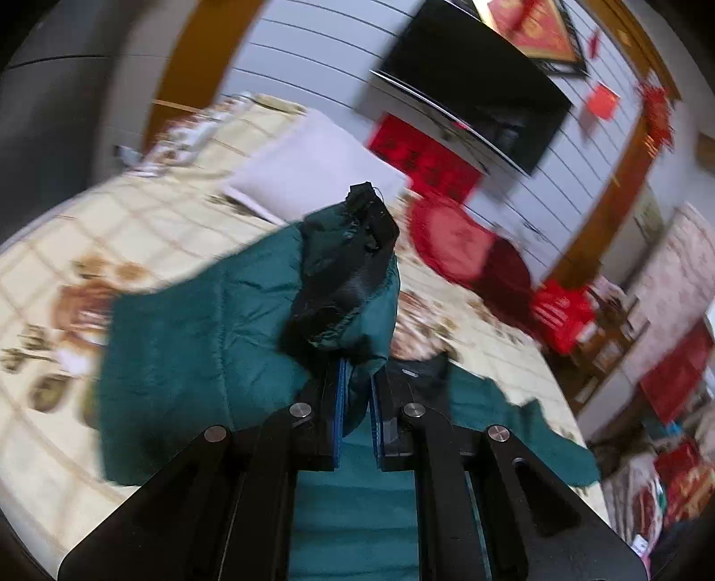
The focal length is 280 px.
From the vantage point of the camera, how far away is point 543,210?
1.074 meters

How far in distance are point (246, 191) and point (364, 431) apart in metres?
0.594

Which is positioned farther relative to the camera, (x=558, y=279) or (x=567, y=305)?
(x=558, y=279)

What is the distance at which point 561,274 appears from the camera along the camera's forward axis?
1.242 m

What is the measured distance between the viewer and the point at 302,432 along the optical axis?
0.230 feet

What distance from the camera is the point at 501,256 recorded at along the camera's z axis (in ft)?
3.714

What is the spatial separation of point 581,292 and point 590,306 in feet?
0.376

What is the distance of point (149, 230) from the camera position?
1.246ft

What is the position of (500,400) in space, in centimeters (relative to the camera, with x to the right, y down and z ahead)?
(28.2, 20.6, 44.8)

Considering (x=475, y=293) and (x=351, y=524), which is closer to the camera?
(x=351, y=524)

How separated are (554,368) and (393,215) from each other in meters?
1.148

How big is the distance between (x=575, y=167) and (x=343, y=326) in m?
1.507

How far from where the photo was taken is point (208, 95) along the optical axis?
761mm

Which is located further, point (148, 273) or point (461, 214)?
point (461, 214)

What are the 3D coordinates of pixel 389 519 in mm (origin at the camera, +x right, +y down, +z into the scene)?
(36, 232, 210)

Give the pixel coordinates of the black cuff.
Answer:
(367,233)

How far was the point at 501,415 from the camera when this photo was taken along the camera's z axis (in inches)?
16.51

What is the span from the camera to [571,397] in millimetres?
1107
